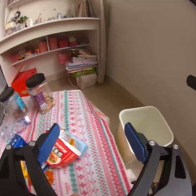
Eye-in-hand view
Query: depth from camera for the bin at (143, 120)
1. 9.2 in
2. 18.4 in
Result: 2. 18.4 in
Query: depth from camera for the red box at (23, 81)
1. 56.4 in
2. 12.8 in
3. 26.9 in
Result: 3. 26.9 in
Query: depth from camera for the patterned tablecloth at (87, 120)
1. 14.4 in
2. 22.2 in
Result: 1. 14.4 in
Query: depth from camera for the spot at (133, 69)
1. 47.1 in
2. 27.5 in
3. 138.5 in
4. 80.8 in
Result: 2. 27.5 in
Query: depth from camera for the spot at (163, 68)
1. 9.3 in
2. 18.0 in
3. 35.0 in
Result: 2. 18.0 in
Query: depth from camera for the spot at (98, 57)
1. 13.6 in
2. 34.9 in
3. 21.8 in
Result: 2. 34.9 in
